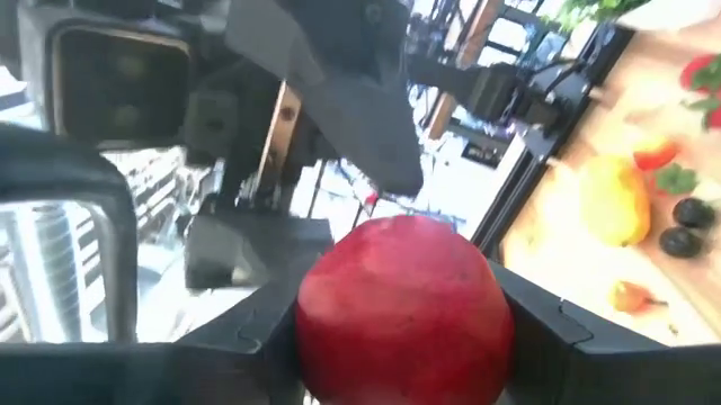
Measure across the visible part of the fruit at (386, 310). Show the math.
Real size ≈ 4.2 cm
Opposite edges: (296, 310), (509, 310)
Size in the image = 509 - 296 = 213 px
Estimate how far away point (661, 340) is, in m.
0.290
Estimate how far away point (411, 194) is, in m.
0.082
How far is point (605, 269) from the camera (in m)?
0.375
